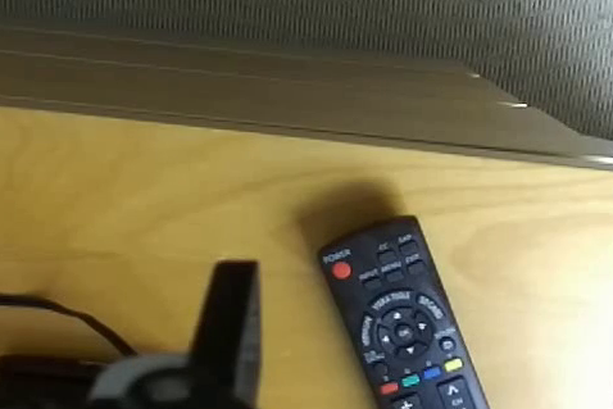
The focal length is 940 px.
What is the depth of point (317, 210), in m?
0.450
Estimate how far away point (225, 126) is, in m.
0.450
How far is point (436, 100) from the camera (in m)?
0.651
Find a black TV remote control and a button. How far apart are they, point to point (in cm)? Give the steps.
Black TV remote control: at (393, 303), depth ~ 43.9 cm
Button: at (455, 389), depth ~ 44.3 cm
Difference across the image ~ 5.1 cm
Depth difference = 44.3 - 43.9 = 0.4 cm
Straight-line distance = sqrt(difference across the image**2 + depth difference**2) = sqrt(5.1**2 + 0.4**2) = 5.1 cm
